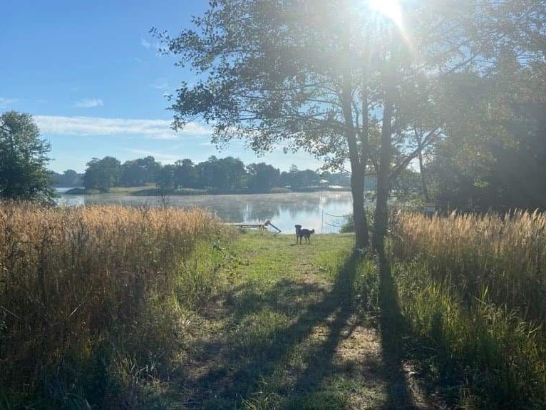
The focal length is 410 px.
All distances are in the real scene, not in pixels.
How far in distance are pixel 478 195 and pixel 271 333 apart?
87.1ft

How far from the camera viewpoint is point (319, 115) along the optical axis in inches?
456

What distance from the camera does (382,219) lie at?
31.4ft

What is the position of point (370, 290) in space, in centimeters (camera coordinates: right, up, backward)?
(149, -131, -622)

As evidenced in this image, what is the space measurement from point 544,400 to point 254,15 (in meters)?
8.75

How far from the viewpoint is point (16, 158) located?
26120 mm

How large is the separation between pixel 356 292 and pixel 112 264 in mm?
3673

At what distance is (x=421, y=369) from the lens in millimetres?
3859

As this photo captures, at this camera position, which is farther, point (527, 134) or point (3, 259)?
point (527, 134)

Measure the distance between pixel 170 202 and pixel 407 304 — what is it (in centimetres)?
1360

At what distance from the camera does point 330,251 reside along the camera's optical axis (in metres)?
11.7

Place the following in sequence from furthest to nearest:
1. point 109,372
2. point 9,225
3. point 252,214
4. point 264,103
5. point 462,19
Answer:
point 252,214 → point 264,103 → point 462,19 → point 9,225 → point 109,372

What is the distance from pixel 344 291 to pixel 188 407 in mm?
3983

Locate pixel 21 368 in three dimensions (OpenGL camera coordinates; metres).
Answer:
(-2.07, -1.35, -3.35)

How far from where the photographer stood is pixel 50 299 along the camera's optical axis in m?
3.92

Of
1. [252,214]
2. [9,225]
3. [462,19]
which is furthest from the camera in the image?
[252,214]

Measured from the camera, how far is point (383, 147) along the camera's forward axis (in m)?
9.84

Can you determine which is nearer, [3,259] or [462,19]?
[3,259]

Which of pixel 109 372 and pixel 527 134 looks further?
pixel 527 134

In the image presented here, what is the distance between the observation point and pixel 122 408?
313cm

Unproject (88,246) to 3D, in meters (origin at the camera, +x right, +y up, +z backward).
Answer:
(-2.12, -0.47, -4.66)

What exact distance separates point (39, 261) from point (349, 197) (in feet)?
191

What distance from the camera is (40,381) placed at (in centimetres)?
329
